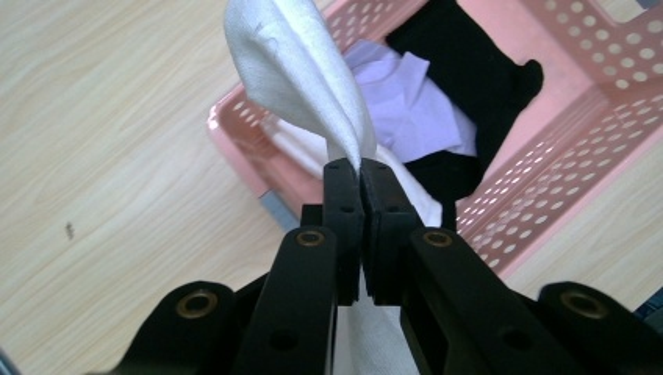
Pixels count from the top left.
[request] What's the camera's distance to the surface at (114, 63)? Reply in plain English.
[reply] The surface at (114, 63) sits about 30.5 centimetres away.
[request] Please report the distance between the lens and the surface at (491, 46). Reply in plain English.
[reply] About 29.8 centimetres.
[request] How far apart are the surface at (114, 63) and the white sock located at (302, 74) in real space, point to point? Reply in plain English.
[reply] Close to 27.3 centimetres.
